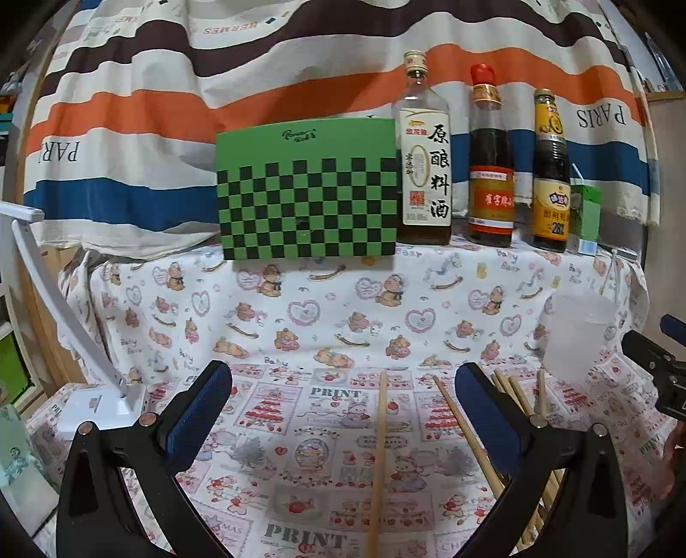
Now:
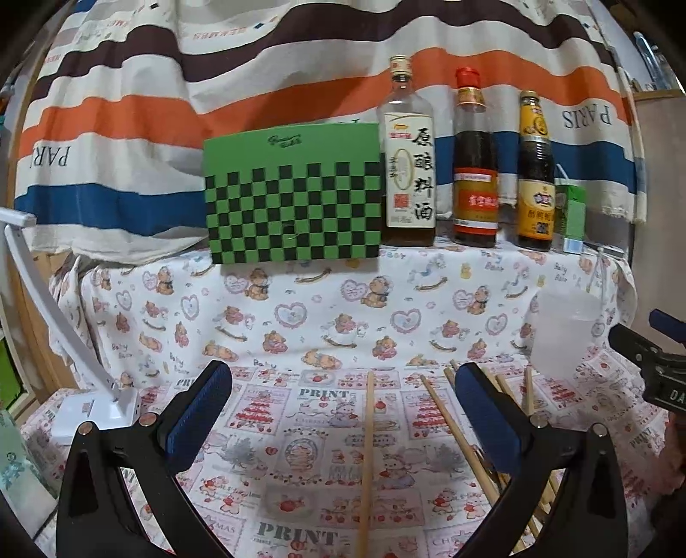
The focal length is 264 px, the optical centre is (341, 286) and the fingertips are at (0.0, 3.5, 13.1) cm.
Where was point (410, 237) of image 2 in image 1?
[426, 235]
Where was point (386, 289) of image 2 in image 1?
[401, 288]
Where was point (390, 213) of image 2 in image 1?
[406, 210]
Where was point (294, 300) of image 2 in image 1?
[308, 297]
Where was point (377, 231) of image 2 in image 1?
[393, 228]
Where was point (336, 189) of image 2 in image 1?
[352, 185]
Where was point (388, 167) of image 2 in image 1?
[404, 164]
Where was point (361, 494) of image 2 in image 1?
[372, 496]
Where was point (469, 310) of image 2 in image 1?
[484, 310]
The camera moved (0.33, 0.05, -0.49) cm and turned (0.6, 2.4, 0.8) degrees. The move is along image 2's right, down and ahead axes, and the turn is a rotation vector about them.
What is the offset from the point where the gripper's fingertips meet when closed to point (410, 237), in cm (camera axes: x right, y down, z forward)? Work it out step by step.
In image 1: (426, 235)
Lens distortion: small
Corrected for the turn = (426, 235) rotated by (-0.6, -2.4, -0.8) degrees = (413, 237)
Parallax in x = 413 - 410 = 3 px, too small to triangulate
Depth ≈ 30.3 cm
Right of the camera ≈ 8.2 cm
Down from the camera ≈ -5.8 cm
From the fingertips = (right, down, depth) - fingertips = (8.2, -5.8, 30.3) - (0.0, 3.5, 13.1) = (8.2, -9.3, 17.2) cm
Would the fingertips close on that exact spot? no
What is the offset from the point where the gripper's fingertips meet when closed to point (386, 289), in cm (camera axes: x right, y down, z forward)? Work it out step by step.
In image 1: (401, 288)
Lens distortion: small
Corrected for the turn = (401, 288) rotated by (-0.6, -2.4, -0.8) degrees = (390, 290)
Parallax in x = 390 - 386 = 4 px, too small to triangulate
Depth ≈ 28.9 cm
Right of the camera = (x - centre x) * depth / focal length = (386 - 341) * 28.9 / 264 = 4.9 cm
Down from the camera = (y - centre y) * depth / focal length = (289 - 286) * 28.9 / 264 = 0.3 cm
From the fingertips = (right, down, depth) - fingertips = (4.9, 0.3, 28.9) - (0.0, 3.5, 13.1) = (4.9, -3.2, 15.8) cm
Would the fingertips close on that exact spot? no
